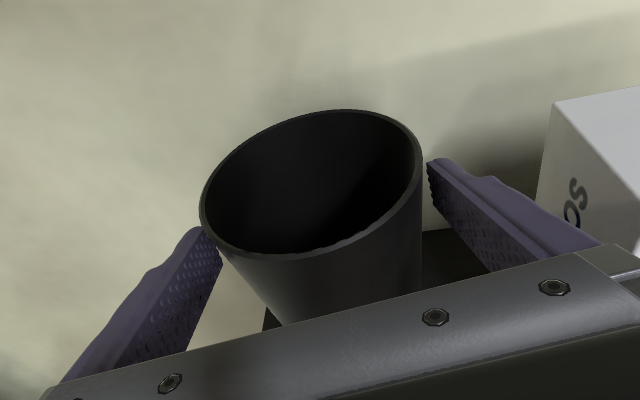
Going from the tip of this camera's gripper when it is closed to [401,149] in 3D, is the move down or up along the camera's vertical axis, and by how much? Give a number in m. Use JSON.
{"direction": "up", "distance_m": 0.032}

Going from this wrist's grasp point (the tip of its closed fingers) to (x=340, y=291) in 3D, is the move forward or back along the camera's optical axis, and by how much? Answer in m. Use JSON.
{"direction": "back", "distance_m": 0.035}

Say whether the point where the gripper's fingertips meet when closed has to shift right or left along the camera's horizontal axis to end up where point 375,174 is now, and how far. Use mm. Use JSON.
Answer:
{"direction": "right", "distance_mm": 32}

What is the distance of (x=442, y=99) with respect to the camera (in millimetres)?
239

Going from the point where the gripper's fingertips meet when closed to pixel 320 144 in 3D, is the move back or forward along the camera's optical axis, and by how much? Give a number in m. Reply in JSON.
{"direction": "forward", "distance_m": 0.032}

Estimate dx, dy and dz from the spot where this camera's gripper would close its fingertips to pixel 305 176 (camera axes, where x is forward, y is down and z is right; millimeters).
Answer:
(44, -22, -9)

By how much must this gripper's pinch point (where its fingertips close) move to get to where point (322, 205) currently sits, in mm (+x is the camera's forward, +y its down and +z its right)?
(58, -4, 2)

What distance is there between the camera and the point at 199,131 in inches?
10.44

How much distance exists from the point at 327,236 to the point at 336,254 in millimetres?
127

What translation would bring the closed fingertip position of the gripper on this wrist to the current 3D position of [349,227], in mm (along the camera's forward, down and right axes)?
(70, 11, 20)

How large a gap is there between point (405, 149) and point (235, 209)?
0.308ft

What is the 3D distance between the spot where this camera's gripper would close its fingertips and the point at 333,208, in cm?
6.1

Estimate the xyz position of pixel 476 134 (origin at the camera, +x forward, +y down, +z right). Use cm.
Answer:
(25.5, -4.5, 10.7)

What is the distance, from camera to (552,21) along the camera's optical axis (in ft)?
0.671

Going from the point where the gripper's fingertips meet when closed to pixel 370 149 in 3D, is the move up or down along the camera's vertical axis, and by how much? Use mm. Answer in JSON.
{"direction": "up", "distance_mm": 36}

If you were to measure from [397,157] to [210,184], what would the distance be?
0.095 meters

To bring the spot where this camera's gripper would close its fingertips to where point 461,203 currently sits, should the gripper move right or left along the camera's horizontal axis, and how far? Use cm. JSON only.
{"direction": "right", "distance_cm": 5.2}

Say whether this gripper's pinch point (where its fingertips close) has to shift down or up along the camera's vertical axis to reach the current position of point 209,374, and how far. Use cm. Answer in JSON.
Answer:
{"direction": "down", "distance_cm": 2.5}

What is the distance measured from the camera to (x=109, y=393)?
72mm

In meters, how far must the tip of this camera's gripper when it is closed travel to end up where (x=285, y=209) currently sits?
0.053
